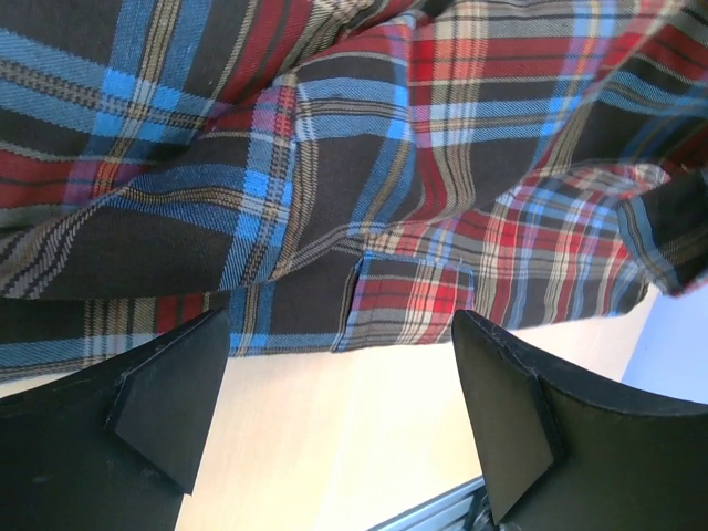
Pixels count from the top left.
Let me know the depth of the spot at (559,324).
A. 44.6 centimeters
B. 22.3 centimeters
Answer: A
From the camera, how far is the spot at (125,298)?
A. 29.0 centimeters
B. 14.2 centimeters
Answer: B
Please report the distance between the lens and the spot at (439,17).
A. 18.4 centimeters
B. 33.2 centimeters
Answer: A
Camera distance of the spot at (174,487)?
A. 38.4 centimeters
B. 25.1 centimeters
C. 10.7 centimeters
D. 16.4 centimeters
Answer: C
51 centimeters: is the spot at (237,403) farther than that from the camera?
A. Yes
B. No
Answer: B
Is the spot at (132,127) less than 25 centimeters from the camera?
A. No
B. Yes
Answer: B
